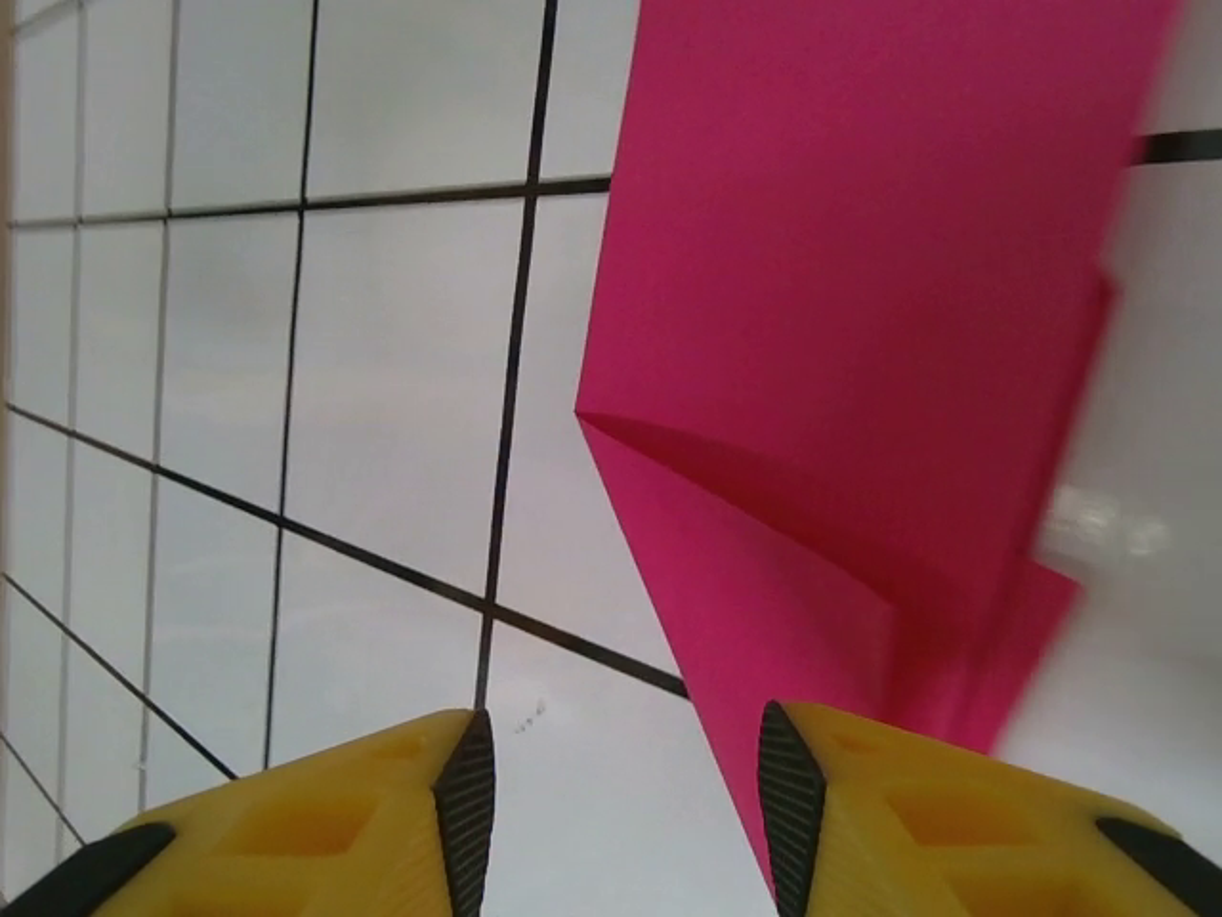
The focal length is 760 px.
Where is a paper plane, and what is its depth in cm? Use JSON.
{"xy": [860, 325], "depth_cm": 12.6}
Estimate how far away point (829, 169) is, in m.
0.129
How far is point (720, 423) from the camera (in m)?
0.144
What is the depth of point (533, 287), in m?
0.174
